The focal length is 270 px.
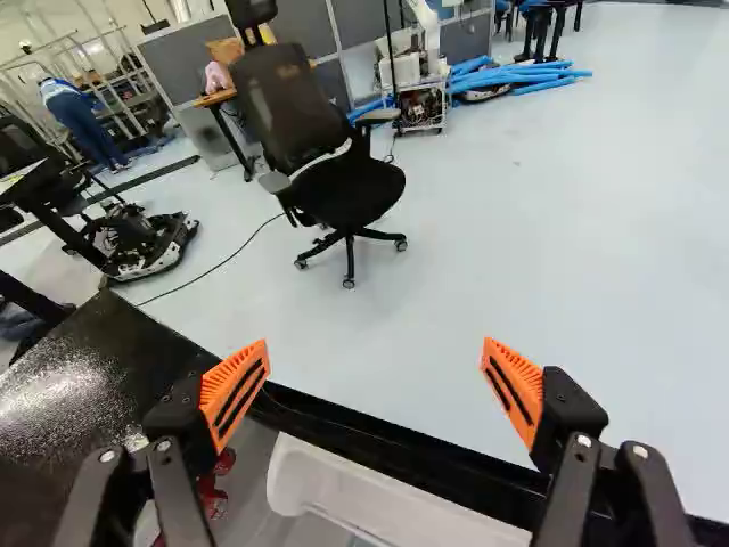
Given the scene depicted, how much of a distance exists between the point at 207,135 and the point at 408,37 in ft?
7.47

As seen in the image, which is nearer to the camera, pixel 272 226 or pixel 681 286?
pixel 681 286

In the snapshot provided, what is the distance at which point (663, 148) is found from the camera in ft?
5.84

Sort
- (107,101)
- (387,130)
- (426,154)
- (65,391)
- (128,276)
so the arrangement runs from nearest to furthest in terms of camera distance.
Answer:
(65,391) < (128,276) < (426,154) < (387,130) < (107,101)

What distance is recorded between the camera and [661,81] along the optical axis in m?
2.46

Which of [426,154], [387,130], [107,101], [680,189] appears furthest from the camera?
[107,101]

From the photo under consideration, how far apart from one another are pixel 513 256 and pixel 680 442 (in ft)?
2.96

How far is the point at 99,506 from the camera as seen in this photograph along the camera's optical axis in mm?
82

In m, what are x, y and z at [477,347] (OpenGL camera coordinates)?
(0.419, -0.250, -1.116)

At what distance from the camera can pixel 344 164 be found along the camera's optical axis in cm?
142.8

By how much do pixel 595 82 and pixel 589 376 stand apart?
3328 mm

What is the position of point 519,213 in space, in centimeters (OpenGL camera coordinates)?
(85.7, 42.9, -161.2)

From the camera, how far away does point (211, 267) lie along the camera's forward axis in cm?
190.0

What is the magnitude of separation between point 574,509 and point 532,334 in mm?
1179

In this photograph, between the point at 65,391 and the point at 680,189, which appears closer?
the point at 65,391

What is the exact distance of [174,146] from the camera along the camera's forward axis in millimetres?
4219

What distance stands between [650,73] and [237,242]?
14.010 feet

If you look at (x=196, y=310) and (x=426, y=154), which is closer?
(x=196, y=310)

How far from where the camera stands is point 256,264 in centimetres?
180.7

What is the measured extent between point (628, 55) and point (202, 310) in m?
5.16

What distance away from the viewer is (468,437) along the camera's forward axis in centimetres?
91.0

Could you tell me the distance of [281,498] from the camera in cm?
29.1

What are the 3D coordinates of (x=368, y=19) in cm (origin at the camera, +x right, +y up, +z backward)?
(-7.3, 275.1, -275.7)
